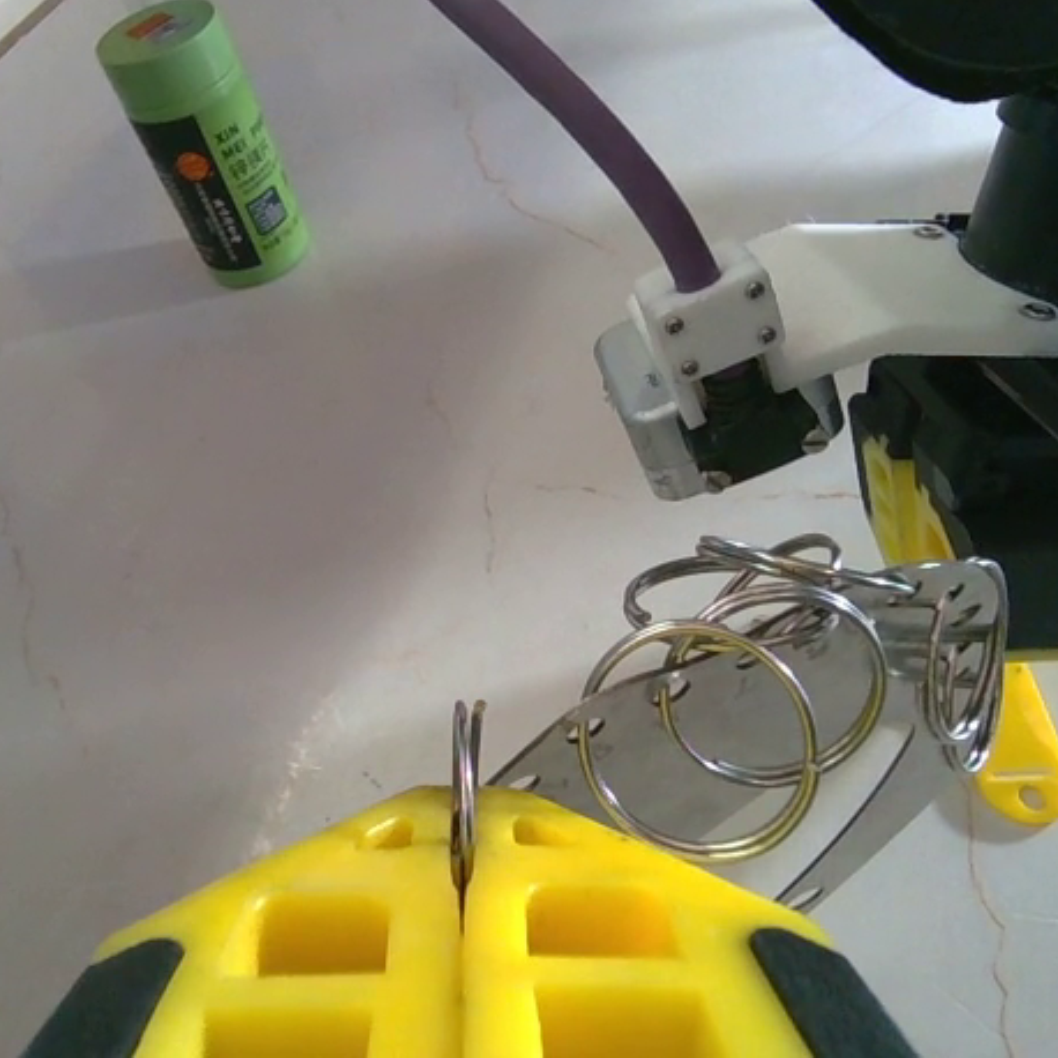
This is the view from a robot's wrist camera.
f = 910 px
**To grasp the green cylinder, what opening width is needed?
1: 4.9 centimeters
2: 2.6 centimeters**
1

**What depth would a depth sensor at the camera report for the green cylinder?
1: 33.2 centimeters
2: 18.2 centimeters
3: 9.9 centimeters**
1

